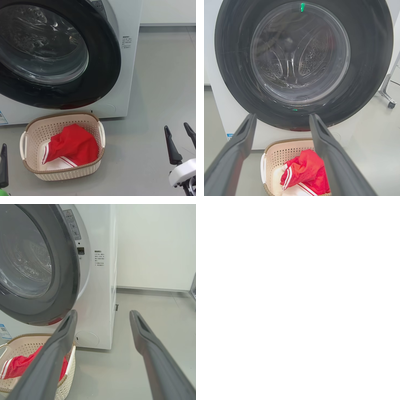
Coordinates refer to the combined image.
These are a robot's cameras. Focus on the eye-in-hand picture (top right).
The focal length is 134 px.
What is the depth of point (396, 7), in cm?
34.8
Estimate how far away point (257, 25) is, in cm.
36.7
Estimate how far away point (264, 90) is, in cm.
46.6
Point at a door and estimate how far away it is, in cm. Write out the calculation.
Position in the image: (233, 54)
Edge pixels: (218, 65), (389, 65)
Apparent size = 389 - 218 = 171 px
Actual size: about 45.9 cm
Distance = focal length * actual size / apparent size = 134 * 45.9 / 171 = 36.0 cm
